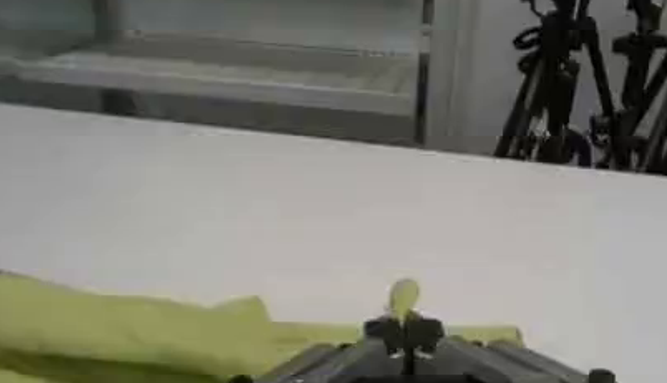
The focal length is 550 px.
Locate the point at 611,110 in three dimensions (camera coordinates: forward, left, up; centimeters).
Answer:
(107.3, -56.7, 16.6)

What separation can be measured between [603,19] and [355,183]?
1133 millimetres

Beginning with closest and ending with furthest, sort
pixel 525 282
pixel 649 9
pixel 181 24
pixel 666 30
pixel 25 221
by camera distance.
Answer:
pixel 525 282 < pixel 25 221 < pixel 649 9 < pixel 666 30 < pixel 181 24

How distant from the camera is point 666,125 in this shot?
1014 mm

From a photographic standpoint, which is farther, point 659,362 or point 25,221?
point 25,221

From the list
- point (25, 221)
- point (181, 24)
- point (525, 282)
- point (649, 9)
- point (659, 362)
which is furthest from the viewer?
point (181, 24)

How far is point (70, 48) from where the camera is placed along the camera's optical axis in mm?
1441

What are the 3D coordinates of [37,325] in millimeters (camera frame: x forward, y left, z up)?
(303, 156, -71)

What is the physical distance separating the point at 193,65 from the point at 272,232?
3.107 feet

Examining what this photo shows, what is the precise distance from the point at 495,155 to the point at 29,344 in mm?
1207

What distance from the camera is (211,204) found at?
47.5cm

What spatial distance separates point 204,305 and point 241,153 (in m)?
0.268

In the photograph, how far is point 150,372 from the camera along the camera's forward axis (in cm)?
29.0

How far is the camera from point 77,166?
55.7cm

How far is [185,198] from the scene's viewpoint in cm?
48.6

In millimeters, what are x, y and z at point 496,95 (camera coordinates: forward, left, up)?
(1455, -442, 259)

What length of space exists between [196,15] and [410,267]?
4.246ft

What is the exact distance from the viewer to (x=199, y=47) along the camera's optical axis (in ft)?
4.663

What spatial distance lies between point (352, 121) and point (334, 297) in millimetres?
1113

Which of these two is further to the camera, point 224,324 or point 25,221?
point 25,221

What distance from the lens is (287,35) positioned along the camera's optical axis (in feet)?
4.716

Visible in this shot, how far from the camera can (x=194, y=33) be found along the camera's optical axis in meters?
1.516
